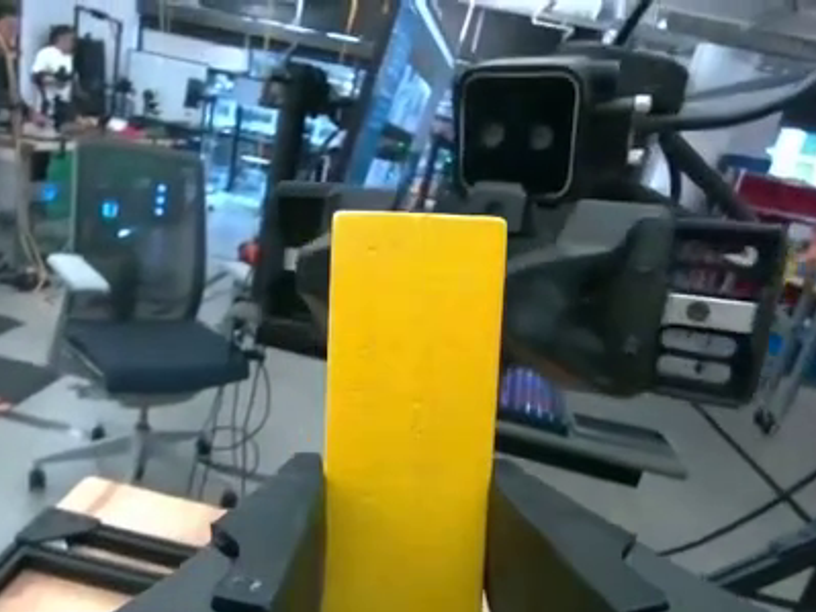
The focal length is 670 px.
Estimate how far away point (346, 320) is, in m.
0.094
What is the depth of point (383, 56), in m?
0.940
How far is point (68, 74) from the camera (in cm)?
435.3
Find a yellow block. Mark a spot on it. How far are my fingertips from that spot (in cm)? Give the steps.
Where the fingertips would meet: at (410, 491), depth ≈ 11.0 cm
Yellow block: at (418, 265), depth ≈ 9.2 cm
Ahead = object depth - fingertip depth = 9.2 - 11.0 = -1.8 cm
Right of the fingertips ≈ 0.0 cm
Down from the fingertips ≈ -3.4 cm
Distance = √(ahead² + right² + down²) = √((-1.8)² + 0.0² + (-3.4)²) = 3.8 cm
